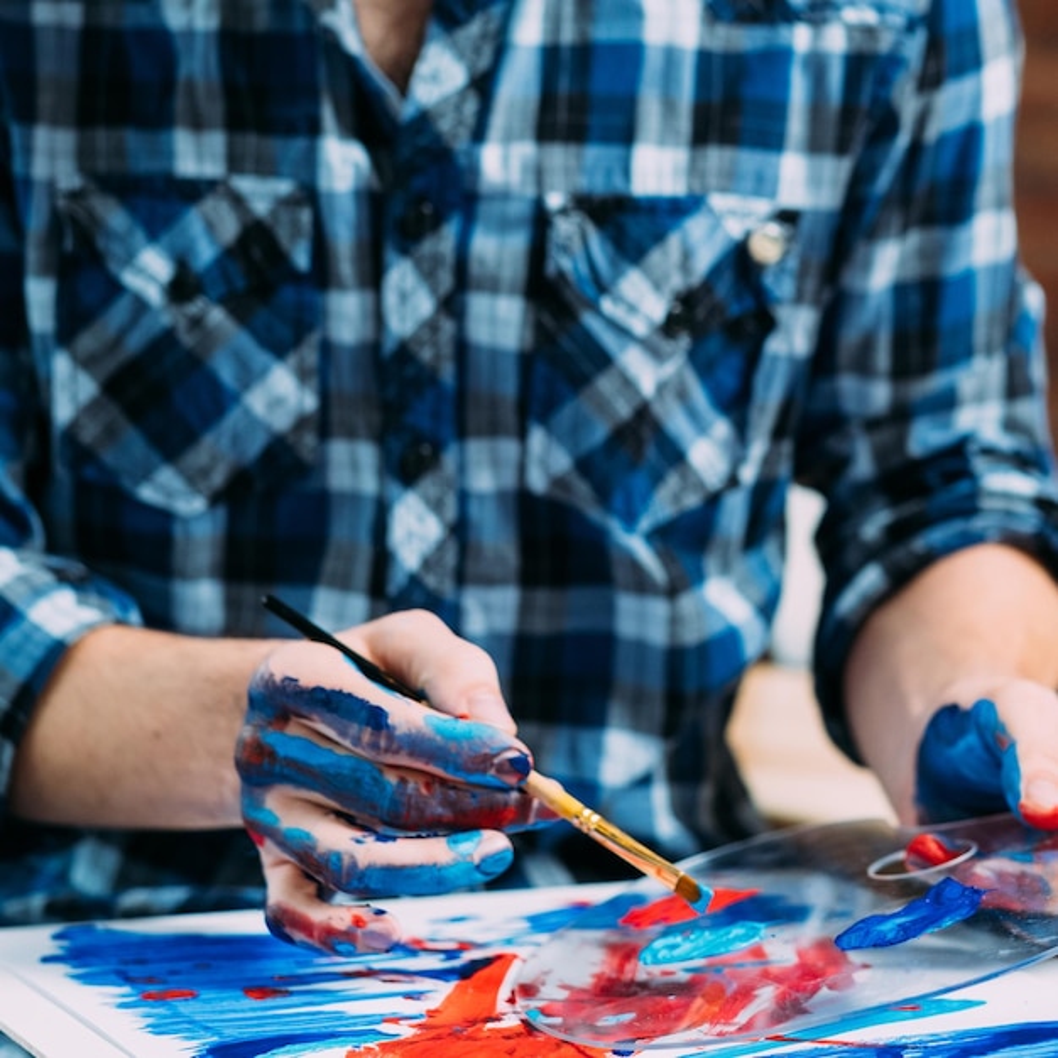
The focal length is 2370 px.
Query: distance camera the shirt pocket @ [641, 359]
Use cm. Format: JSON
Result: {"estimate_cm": 95.2}
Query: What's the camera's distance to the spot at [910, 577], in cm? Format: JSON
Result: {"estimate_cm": 95.5}
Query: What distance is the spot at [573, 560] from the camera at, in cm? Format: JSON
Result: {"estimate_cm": 95.1}
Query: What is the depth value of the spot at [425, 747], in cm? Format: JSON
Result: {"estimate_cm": 72.4}
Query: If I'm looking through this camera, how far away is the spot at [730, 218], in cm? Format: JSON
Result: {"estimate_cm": 95.3}
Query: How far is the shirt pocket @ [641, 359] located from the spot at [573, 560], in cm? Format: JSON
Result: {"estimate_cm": 8.5}
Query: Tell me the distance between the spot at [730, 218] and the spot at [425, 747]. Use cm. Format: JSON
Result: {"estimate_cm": 31.9}
